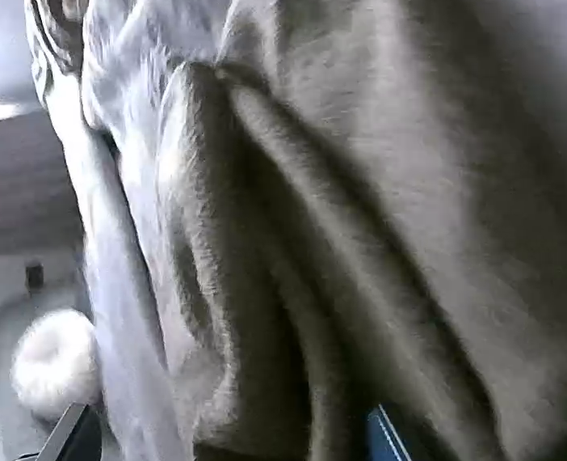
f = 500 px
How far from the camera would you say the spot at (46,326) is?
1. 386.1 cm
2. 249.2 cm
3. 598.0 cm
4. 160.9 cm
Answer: 4.
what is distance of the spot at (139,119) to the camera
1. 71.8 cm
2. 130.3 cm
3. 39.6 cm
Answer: 3.
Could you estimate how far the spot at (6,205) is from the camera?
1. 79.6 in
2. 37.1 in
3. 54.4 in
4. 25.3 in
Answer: 1.
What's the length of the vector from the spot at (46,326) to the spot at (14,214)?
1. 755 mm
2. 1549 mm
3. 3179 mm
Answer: 1.
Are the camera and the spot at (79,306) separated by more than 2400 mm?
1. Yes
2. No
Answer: 2.
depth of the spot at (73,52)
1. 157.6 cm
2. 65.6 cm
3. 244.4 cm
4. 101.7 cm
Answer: 2.
